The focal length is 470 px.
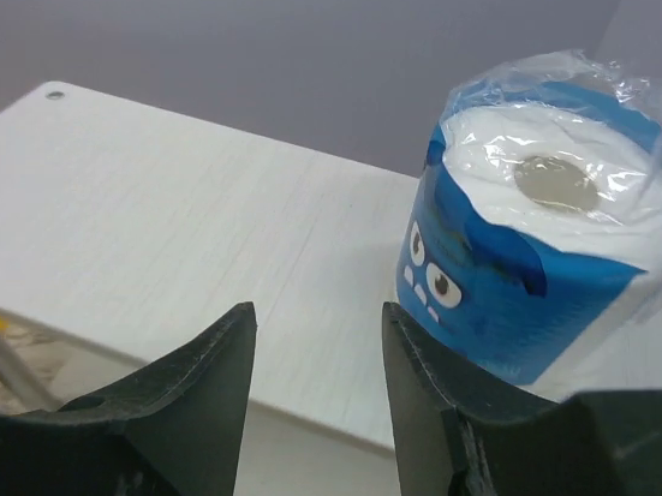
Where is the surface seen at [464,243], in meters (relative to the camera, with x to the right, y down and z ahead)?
(0.049, -0.002, 0.174)

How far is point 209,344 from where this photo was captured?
0.108 metres

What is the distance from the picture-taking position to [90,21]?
0.413 meters

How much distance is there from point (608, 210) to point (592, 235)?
14mm

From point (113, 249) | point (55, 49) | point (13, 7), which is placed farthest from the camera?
point (55, 49)

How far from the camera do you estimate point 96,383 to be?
51.8 cm

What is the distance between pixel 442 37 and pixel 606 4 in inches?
5.95

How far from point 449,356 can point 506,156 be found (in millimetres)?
109

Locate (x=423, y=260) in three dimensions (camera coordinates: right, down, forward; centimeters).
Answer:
(4.0, 0.5, 20.3)

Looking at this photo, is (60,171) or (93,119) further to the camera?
(93,119)

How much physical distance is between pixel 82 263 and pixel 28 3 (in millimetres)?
272

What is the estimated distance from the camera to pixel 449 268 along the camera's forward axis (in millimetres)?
187

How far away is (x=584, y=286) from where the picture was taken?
157 mm

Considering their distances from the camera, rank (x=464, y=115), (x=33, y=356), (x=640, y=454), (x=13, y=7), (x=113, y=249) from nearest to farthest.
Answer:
(x=640, y=454) → (x=464, y=115) → (x=113, y=249) → (x=13, y=7) → (x=33, y=356)

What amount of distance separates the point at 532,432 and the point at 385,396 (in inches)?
7.98

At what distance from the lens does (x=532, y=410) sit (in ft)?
0.223

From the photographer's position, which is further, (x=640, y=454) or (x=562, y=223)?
(x=562, y=223)

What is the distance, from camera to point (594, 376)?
0.827ft

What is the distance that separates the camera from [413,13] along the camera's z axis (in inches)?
17.05

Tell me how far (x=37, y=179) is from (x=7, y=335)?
40.6 centimetres

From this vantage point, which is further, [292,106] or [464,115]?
[292,106]

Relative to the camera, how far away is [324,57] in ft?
1.502

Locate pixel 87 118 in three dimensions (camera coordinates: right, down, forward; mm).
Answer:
(-190, -101, 368)
